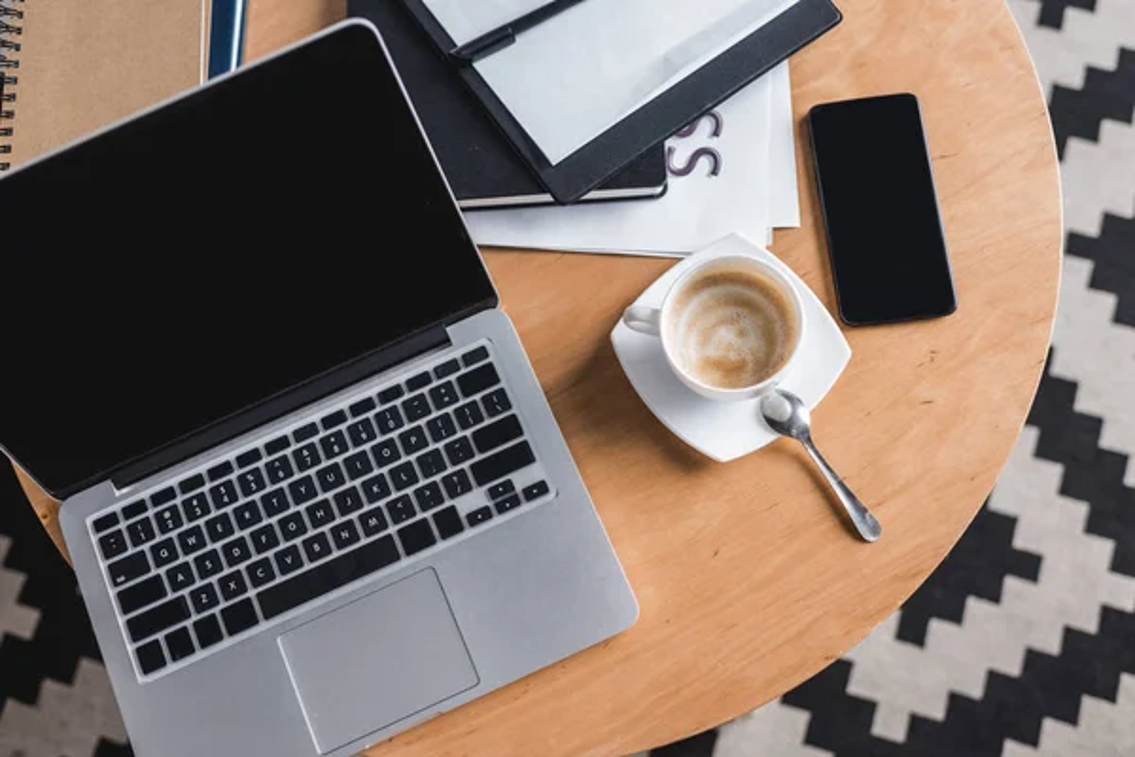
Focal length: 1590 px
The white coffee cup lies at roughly 95.9 cm from the camera.
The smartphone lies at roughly 101.9 cm from the camera.
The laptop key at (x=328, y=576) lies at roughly 98.3 cm from the camera.
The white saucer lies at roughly 98.8 cm from the camera.
